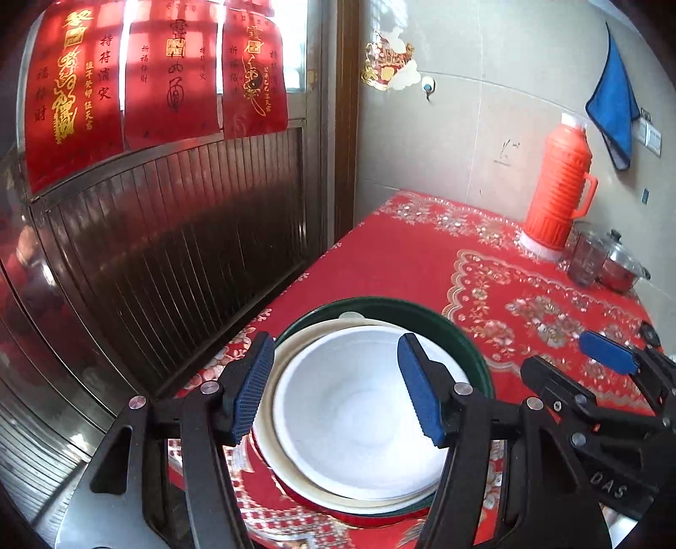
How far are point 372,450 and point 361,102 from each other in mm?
854

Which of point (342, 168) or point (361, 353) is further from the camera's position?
point (342, 168)

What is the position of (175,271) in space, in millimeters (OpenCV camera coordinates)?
(-289, -8, 408)

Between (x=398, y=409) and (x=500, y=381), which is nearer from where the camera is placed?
(x=398, y=409)

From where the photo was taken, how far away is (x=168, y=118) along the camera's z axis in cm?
28.0

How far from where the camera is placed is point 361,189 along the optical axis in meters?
0.85

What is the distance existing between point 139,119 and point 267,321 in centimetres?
34.5

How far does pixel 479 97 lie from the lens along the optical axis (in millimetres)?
509

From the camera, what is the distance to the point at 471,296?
35.3cm

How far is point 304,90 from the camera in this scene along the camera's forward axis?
533 millimetres

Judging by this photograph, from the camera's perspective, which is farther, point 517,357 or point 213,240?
point 213,240

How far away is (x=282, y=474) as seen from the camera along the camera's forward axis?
0.360ft

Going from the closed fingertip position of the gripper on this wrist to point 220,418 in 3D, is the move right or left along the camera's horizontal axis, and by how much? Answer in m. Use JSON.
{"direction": "left", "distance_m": 0.035}

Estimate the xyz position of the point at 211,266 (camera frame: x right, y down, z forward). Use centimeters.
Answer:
(-25.0, -1.9, 48.8)

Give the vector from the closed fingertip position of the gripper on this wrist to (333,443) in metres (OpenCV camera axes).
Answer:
(-0.001, 0.082, 0.023)

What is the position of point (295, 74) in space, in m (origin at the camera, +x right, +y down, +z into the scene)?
(-0.097, -0.495, 0.493)

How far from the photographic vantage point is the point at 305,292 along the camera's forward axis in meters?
0.36

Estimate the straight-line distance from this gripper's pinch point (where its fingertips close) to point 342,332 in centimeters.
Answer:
6.5

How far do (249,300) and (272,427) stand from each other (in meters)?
0.53

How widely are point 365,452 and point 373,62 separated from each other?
2.928 ft

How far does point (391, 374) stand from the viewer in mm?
203

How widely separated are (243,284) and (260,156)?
0.978ft

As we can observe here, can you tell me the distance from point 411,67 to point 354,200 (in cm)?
50.0

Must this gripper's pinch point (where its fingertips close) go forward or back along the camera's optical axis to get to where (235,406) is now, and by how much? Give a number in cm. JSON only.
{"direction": "back", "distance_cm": 5.9}

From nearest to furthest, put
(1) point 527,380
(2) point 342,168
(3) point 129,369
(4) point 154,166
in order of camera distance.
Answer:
(1) point 527,380 < (4) point 154,166 < (3) point 129,369 < (2) point 342,168

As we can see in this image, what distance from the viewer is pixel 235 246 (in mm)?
532

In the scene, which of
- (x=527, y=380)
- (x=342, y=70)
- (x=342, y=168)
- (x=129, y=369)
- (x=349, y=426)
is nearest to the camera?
(x=527, y=380)
